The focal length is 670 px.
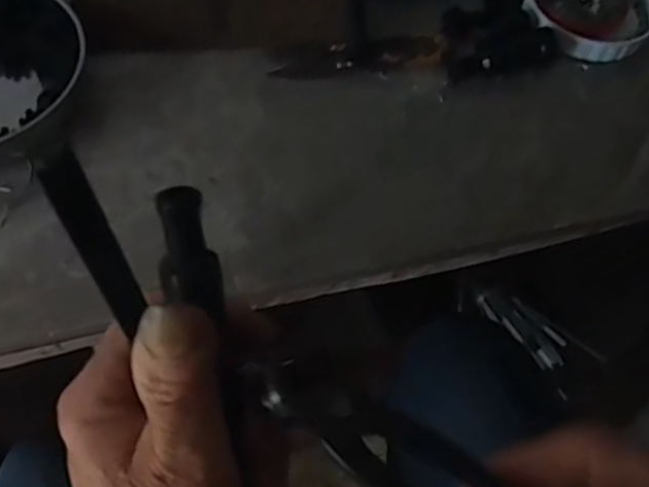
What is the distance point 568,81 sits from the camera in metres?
0.444

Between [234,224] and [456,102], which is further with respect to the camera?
[456,102]

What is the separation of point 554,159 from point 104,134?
0.269 meters

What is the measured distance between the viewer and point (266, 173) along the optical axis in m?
0.389

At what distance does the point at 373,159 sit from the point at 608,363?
32.95 inches

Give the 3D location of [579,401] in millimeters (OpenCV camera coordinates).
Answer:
(435, 270, 1148)

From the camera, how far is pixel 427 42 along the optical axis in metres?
0.446

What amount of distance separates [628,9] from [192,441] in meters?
0.435

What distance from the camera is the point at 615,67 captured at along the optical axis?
18.04 inches

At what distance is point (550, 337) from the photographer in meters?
1.158

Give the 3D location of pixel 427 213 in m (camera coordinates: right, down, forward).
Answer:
(0.059, -0.017, 0.390)

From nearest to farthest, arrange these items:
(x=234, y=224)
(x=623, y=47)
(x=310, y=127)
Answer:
(x=234, y=224) < (x=310, y=127) < (x=623, y=47)

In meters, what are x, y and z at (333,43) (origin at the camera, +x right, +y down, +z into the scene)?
(0.005, -0.129, 0.439)

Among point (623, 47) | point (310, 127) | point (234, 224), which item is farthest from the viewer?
point (623, 47)

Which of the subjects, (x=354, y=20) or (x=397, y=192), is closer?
(x=397, y=192)

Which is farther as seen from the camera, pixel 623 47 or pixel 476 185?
pixel 623 47

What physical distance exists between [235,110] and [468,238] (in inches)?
6.27

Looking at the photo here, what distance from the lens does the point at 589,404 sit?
1129mm

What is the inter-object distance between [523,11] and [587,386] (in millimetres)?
828

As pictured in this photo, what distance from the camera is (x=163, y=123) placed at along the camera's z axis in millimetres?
402

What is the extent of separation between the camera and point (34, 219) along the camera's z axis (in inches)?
14.16

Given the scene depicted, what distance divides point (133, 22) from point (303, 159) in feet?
0.470

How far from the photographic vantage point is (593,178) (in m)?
0.406
